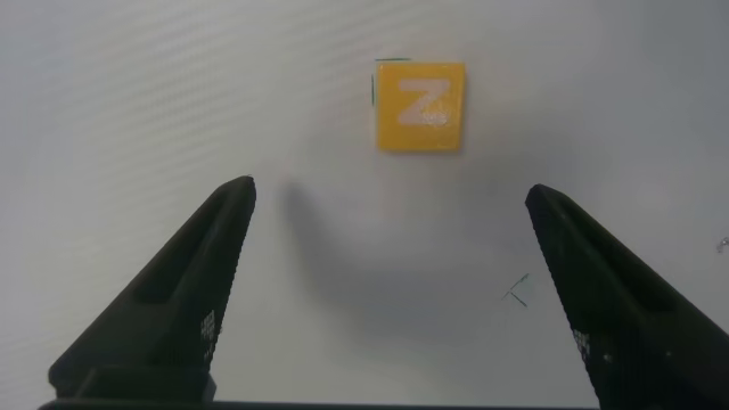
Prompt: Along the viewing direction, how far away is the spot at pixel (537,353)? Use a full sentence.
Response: Along the camera's viewing axis, the spot at pixel (537,353) is 185 millimetres out.

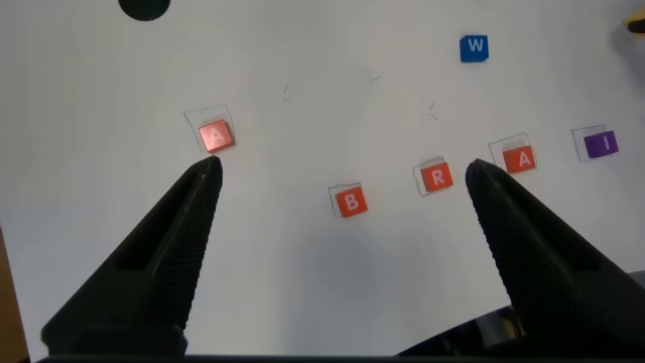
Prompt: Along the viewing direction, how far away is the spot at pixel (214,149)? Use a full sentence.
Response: Along the camera's viewing axis, the spot at pixel (214,149) is 368 millimetres out.

